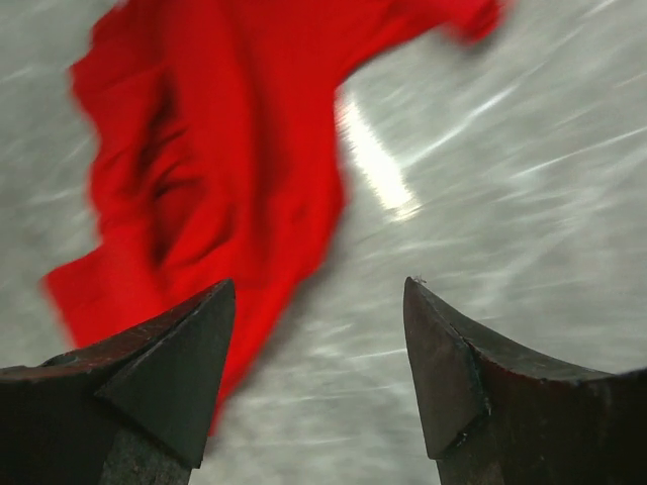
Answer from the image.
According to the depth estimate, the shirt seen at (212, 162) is 298 millimetres from the camera.
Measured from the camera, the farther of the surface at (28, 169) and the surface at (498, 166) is the surface at (28, 169).
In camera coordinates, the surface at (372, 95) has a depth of 321 millimetres.
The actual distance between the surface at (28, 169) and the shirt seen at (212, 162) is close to 232 millimetres.
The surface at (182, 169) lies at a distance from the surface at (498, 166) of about 247 millimetres.
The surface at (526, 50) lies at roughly 297 millimetres from the camera.
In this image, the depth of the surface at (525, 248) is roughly 289 millimetres.
